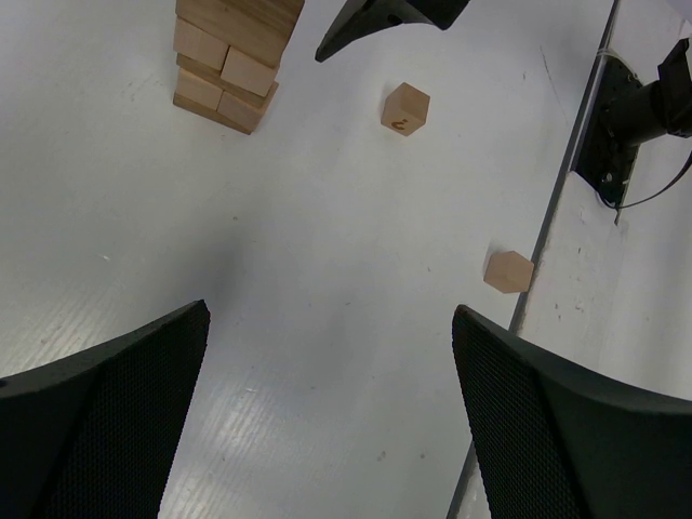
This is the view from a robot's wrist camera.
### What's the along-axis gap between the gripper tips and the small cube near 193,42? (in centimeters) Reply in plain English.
The small cube near 193,42 is 16.9cm ahead.

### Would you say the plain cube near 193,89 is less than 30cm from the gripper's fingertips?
Yep.

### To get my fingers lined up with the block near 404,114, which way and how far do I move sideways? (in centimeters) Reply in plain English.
5.5cm to the right, roughly.

